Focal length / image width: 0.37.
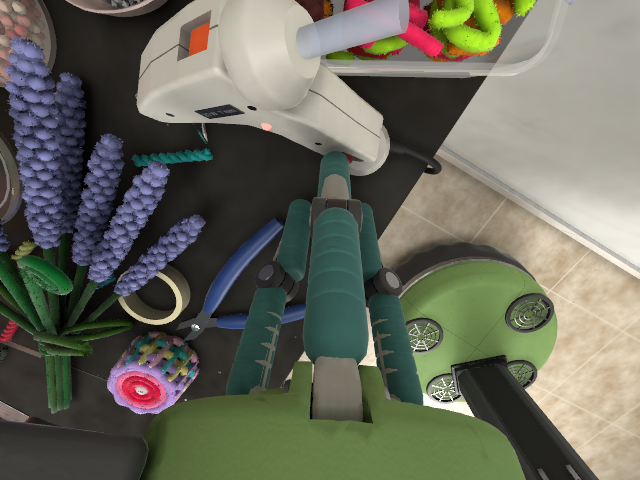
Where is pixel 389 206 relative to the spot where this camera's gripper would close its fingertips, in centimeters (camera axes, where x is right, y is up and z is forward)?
(3.8, 0.6, 3.0)

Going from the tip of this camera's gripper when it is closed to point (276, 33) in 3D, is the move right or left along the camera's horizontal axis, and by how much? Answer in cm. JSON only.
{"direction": "left", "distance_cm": 1.7}

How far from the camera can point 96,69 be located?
0.140 meters

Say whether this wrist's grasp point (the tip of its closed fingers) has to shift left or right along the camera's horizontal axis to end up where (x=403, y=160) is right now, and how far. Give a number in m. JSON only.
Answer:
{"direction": "right", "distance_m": 0.044}

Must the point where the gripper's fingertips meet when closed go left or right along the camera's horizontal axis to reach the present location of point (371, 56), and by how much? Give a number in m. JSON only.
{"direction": "right", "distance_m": 0.019}

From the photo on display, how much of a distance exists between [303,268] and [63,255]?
6.87 inches

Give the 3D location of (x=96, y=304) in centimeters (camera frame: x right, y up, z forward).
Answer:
(-17.1, -4.9, 19.2)

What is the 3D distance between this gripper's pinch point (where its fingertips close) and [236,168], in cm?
6.9

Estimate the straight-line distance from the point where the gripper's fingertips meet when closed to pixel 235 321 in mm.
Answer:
115

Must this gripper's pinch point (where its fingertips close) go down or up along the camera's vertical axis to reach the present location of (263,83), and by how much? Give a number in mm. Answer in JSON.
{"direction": "up", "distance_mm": 26}

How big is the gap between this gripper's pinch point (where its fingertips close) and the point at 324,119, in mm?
45

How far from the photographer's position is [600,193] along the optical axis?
47.0 cm

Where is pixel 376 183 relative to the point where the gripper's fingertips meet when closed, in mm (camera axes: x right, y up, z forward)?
(29, 19, 26)

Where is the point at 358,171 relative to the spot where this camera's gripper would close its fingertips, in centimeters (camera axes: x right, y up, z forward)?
(1.5, 2.1, 0.6)

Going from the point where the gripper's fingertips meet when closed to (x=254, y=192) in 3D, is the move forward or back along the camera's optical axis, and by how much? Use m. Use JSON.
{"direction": "forward", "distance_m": 0.030}

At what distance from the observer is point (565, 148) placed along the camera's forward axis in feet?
1.267

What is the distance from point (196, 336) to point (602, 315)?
151.9 cm

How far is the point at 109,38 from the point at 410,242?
0.938 metres

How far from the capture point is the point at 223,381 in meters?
0.215

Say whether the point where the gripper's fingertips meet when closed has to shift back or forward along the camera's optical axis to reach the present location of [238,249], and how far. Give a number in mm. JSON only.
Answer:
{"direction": "forward", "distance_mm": 38}
